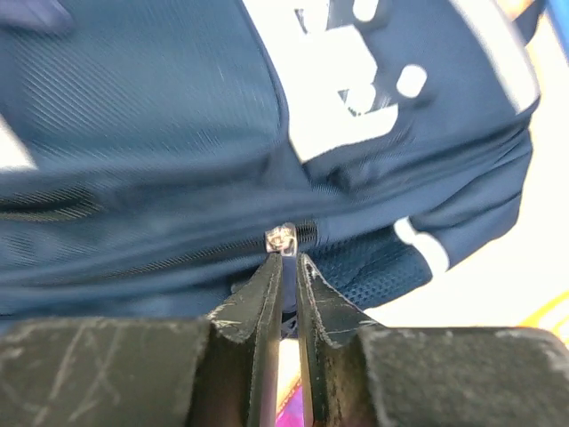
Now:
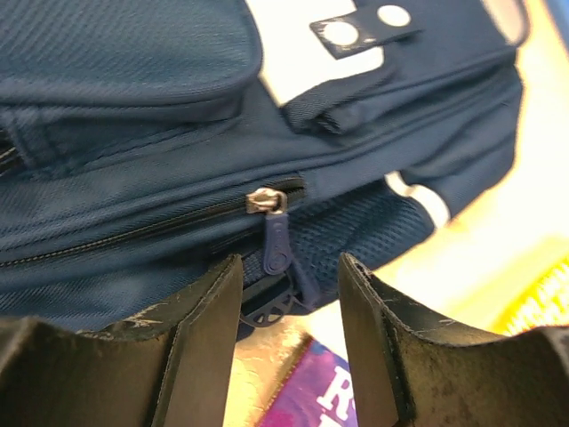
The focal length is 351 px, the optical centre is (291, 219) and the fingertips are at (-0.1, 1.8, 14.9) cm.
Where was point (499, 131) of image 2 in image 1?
[506, 188]
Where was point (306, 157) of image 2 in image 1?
[320, 206]
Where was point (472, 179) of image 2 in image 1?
[476, 231]
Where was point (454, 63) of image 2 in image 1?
[463, 128]
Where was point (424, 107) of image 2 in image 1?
[433, 164]
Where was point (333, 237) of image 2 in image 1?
[340, 275]
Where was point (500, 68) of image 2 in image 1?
[510, 129]
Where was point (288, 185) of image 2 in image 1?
[303, 228]
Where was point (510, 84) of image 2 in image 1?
[521, 144]
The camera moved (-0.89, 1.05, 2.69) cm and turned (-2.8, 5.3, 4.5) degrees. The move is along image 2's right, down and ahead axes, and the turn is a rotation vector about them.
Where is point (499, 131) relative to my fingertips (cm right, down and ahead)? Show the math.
In image 1: (506, 188)
Lens distortion: small
Corrected for the turn = (506, 188) rotated by (2.8, -5.3, -4.5) degrees = (461, 158)
Parallax in x = 461 − 499 = -38 px
Pixels from centre = 461 − 291 = 170 px
Depth = (focal length × move right − pixels from centre × move ahead) ÷ parallax = (351 × (-0.89) − 170 × 2.69) ÷ (-38) = (-312.39 − 457.3) ÷ (-38) = -769.69 ÷ (-38) = 20.3 cm
Right of the camera = (x − centre x) × depth ÷ focal length = (499 − 291) × 20.3 ÷ 351 = 12.0 cm
Down from the camera = (y − centre y) × depth ÷ focal length = (131 − 219) × 20.3 ÷ 351 = -5.1 cm
Offset = (right, down, depth) − fingertips = (12.0, -5.1, 20.3) − (-0.1, 1.8, 14.9) = (12.1, -6.9, 5.4) cm
Between the fingers? no
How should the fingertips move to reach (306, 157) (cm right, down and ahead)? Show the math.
In image 1: (320, 206)
Lens distortion: small
Corrected for the turn = (320, 206) rotated by (2.8, -5.3, -4.5) degrees = (286, 188)
Parallax in y = 188 − 157 = 31 px
Pixels from centre = 188 − 219 = -31 px
Depth = (focal length × move down − pixels from centre × move ahead) ÷ parallax = (351 × 1.05 − (-31) × 2.69) ÷ 31 = (368.55 − (-83.39)) ÷ 31 = 451.94 ÷ 31 = 14.6 cm
Right of the camera = (x − centre x) × depth ÷ focal length = (306 − 291) × 14.6 ÷ 351 = 0.6 cm
Down from the camera = (y − centre y) × depth ÷ focal length = (157 − 219) × 14.6 ÷ 351 = -2.6 cm
Offset = (right, down, depth) − fingertips = (0.6, -2.6, 14.6) − (-0.1, 1.8, 14.9) = (0.7, -4.4, -0.3) cm
Between the fingers? no
